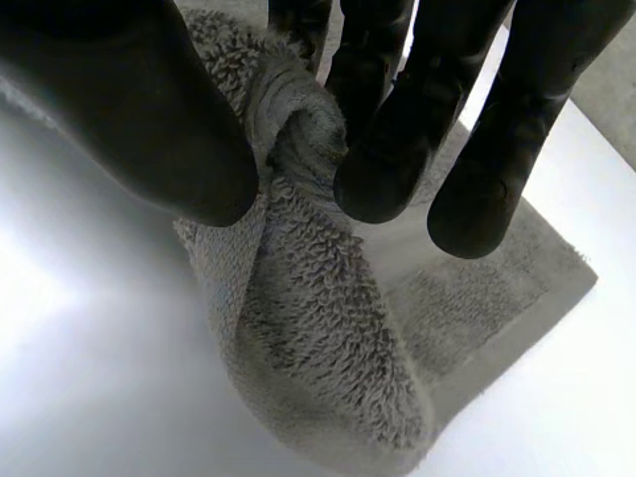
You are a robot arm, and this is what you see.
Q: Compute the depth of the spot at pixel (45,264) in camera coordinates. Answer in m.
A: About 0.186 m from the camera.
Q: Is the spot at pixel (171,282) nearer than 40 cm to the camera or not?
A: Yes.
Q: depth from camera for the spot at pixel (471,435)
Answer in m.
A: That's 0.237 m.
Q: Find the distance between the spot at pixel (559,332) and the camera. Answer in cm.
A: Depth: 32.1 cm.
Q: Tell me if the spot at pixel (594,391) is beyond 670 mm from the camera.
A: No.
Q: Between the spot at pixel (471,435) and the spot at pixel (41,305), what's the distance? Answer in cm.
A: roughly 18.9 cm
